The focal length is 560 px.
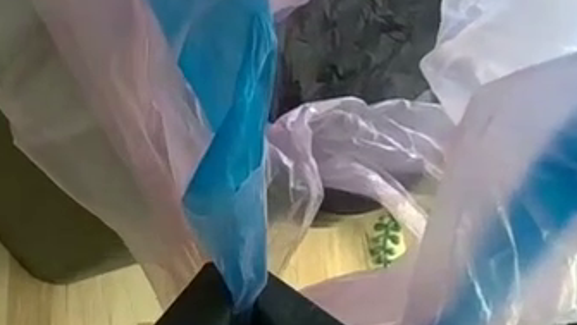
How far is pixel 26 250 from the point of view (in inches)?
11.98

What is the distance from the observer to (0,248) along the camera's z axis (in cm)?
33.0

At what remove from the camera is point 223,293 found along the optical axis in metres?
0.09

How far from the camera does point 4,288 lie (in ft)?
1.06

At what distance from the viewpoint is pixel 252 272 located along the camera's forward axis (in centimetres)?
8.7

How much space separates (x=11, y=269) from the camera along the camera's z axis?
1.083 feet

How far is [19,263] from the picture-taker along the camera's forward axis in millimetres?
331
